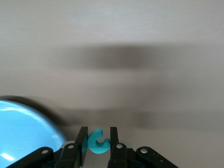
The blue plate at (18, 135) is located 15.1 cm from the end effector's fingertips.
